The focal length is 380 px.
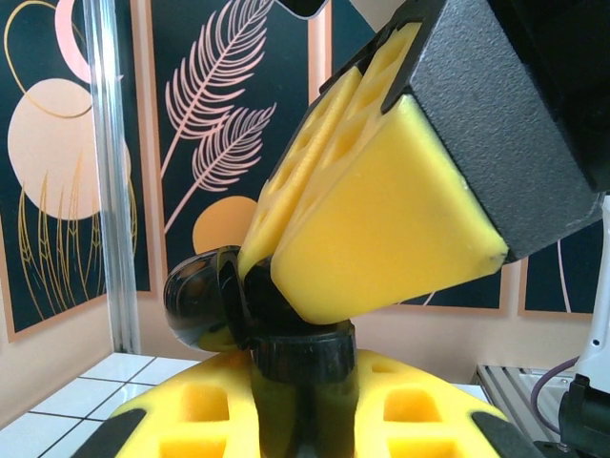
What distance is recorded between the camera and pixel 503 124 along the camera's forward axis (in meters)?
0.07

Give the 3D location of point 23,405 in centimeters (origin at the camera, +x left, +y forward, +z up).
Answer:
(43.4, 57.9, -27.1)

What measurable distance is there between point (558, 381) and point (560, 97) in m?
0.74

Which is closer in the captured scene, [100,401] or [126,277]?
[100,401]

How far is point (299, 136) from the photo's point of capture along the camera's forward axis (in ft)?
0.36

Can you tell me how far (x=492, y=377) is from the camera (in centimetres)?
65.8

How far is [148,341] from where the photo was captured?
2.708ft

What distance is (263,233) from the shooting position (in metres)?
0.08

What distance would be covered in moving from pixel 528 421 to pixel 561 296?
240 mm

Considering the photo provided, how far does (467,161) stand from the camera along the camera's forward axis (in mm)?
61

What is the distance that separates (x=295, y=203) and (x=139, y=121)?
782 millimetres

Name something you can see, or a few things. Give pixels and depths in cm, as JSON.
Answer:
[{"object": "aluminium post", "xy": [110, 172], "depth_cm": 76.4}]

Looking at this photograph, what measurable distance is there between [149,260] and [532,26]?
32.34 inches

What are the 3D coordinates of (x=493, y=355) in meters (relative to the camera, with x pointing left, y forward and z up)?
(-0.353, 0.695, -0.231)

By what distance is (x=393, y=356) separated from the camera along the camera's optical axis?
72.9cm

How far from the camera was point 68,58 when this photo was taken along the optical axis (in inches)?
26.61

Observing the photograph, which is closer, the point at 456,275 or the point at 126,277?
the point at 456,275

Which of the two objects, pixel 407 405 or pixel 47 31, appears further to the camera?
pixel 47 31
